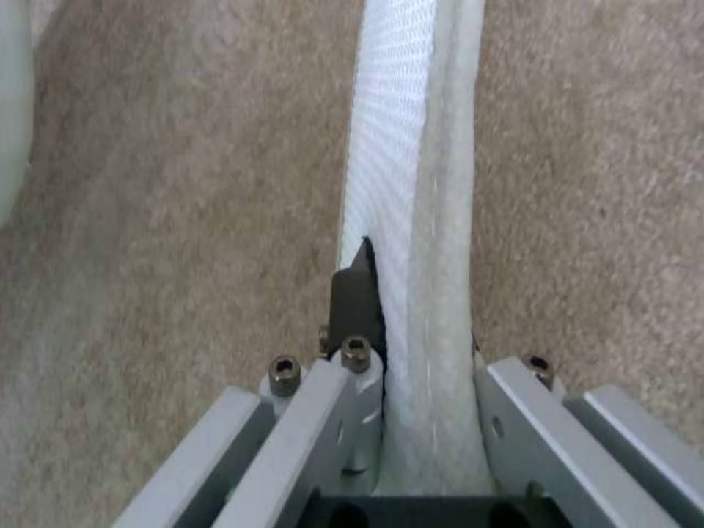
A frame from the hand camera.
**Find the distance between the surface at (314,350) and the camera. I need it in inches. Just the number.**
7.2

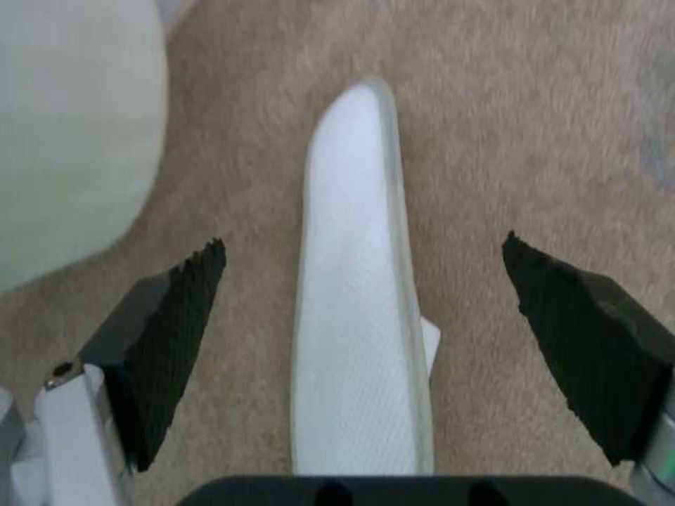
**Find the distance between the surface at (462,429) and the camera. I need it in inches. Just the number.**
9.1

